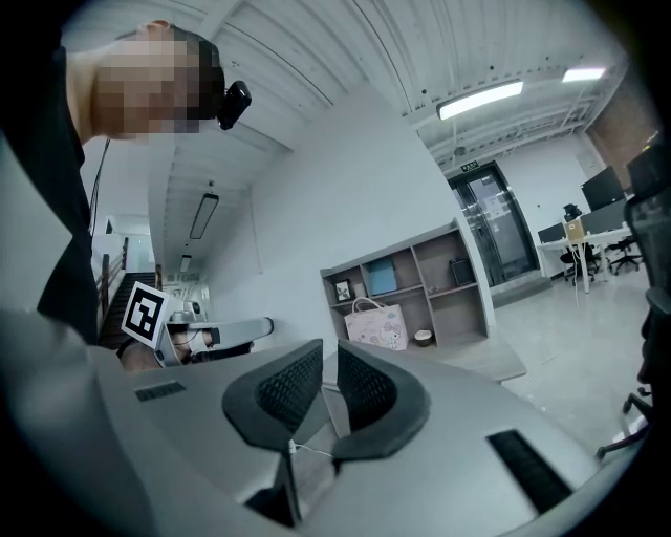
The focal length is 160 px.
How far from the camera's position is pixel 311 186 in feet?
4.392

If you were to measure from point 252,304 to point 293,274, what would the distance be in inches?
37.87

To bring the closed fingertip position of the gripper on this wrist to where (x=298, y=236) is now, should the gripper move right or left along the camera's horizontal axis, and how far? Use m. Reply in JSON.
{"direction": "left", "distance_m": 0.328}

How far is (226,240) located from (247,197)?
3.173 feet

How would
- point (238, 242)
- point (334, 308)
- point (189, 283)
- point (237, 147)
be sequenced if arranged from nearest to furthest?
point (334, 308) < point (237, 147) < point (238, 242) < point (189, 283)

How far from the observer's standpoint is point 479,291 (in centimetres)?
57.6

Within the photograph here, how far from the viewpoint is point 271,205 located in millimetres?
1700

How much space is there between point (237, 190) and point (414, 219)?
2.365m

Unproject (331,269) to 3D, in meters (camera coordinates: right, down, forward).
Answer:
(-0.019, 0.041, 1.138)

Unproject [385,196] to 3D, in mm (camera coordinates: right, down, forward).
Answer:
(337, -441, 967)

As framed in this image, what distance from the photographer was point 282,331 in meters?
1.560

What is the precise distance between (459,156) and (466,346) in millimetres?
3101

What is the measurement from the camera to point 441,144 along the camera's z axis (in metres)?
1.751

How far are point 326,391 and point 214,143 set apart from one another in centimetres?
244.0

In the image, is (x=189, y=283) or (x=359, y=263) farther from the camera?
(x=189, y=283)

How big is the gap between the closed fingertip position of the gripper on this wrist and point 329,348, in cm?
128.3

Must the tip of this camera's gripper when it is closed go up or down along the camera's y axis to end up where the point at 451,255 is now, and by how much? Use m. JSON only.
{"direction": "up", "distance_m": 0.097}

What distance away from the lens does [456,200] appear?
722 millimetres

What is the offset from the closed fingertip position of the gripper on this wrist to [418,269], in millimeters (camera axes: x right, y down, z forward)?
(434, -24, 631)

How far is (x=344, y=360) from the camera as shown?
0.095 m

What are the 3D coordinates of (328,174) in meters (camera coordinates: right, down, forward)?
(-0.048, -0.757, 1.236)

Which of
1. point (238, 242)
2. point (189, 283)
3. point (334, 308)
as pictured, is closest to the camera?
point (334, 308)

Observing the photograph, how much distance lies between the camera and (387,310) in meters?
0.851

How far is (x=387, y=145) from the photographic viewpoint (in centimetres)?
94.6

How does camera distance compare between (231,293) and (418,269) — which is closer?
(418,269)

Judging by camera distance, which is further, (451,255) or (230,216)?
(230,216)

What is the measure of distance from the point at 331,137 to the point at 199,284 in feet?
17.336
